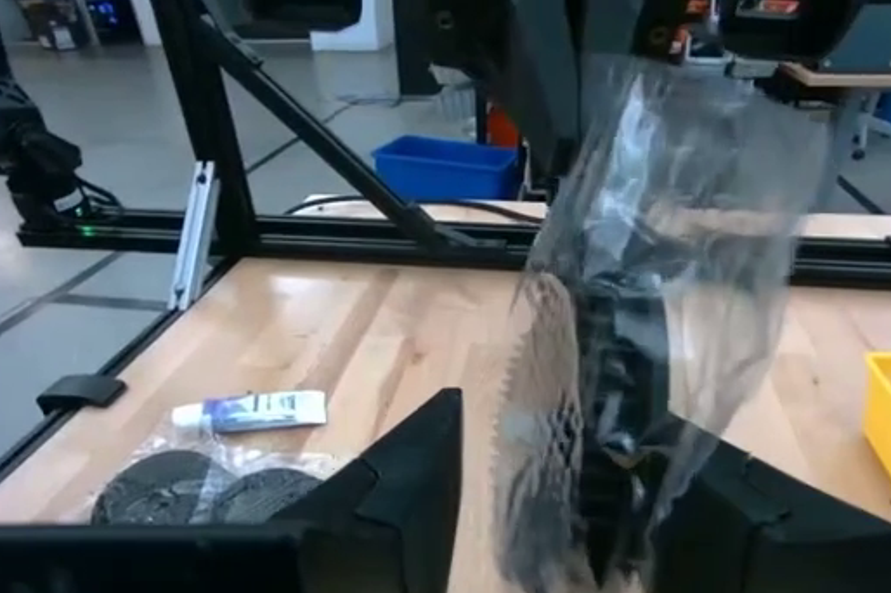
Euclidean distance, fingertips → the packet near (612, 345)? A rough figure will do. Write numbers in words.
four centimetres
